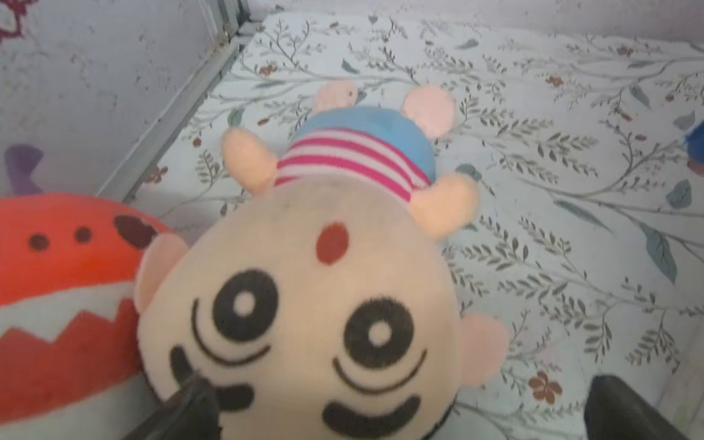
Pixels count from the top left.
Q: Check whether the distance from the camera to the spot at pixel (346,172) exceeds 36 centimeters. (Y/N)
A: N.
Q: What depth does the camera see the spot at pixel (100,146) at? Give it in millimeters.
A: About 355 millimeters.
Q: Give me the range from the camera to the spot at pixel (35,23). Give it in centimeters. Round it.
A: About 30 centimeters.
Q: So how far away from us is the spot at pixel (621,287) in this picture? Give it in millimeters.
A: About 216 millimeters.
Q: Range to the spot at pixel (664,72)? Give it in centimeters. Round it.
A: About 31 centimeters.
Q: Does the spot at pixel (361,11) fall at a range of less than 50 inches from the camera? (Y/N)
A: Y.
